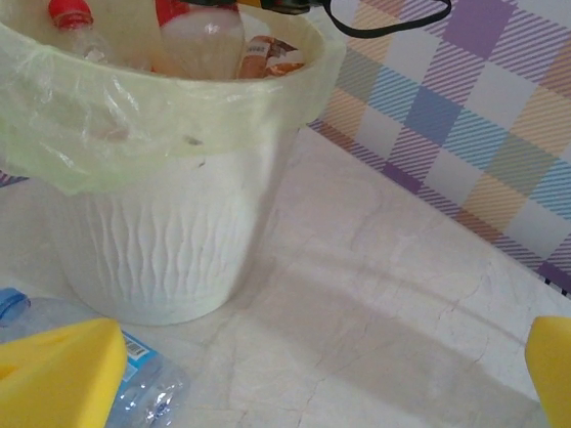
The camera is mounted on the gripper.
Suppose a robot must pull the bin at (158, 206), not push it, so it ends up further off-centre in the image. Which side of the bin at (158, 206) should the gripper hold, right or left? left
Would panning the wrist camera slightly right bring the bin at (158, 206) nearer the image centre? no
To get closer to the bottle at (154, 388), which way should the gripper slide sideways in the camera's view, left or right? left
